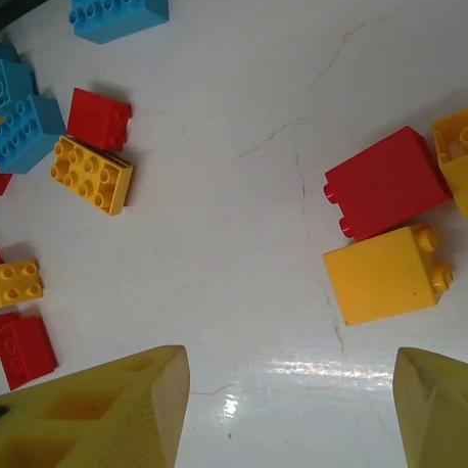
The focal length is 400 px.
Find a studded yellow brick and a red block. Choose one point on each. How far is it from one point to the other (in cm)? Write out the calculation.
Studded yellow brick: pixel (3, 284), depth ≈ 29.7 cm
Red block: pixel (391, 182), depth ≈ 15.2 cm
Gap in the image plane ≈ 25.8 cm
Depth gap = 29.7 - 15.2 = 14.5 cm
Distance = √(gap in the image plane² + depth gap²) = √(25.8² + 14.5²) = 29.6 cm
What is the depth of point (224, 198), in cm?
22.9
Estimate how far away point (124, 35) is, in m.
0.256
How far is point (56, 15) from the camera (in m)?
0.289
